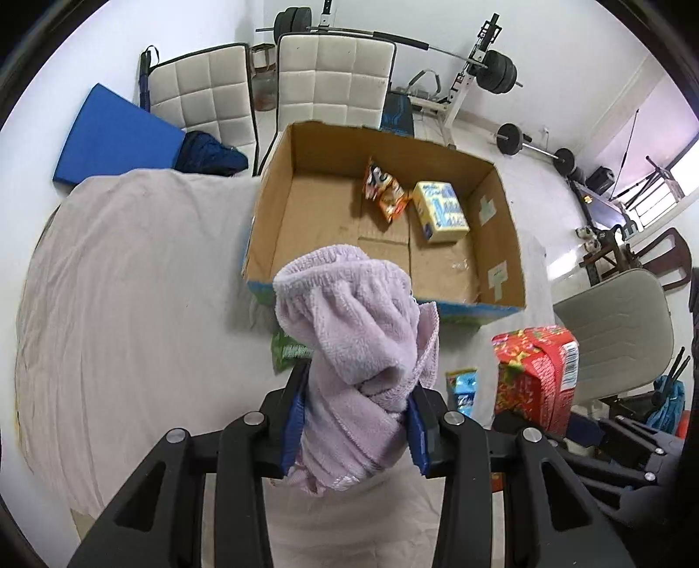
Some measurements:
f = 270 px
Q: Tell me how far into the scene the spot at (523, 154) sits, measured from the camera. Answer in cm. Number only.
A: 184.4
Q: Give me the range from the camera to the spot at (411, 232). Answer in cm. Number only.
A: 42.0
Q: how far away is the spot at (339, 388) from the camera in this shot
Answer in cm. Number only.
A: 9.2
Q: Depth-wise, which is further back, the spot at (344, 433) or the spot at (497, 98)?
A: spot at (497, 98)
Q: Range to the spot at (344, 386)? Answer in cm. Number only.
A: 9.1
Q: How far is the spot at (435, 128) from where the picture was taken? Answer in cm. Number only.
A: 170.4
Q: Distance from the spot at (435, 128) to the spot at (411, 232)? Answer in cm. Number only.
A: 183.5
